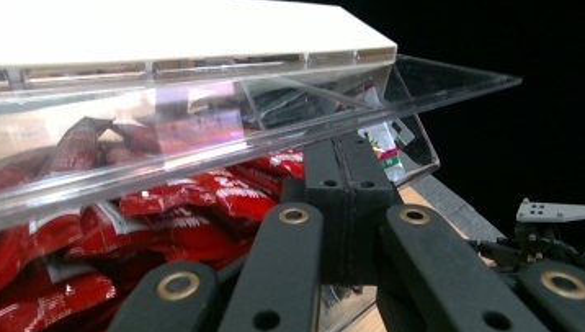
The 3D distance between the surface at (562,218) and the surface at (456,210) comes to 1349 mm.
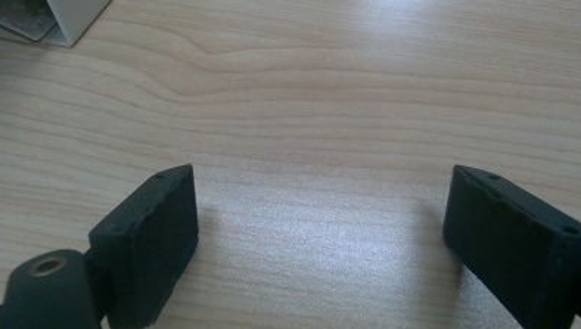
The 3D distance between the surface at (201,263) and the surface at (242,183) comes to 30 mm.
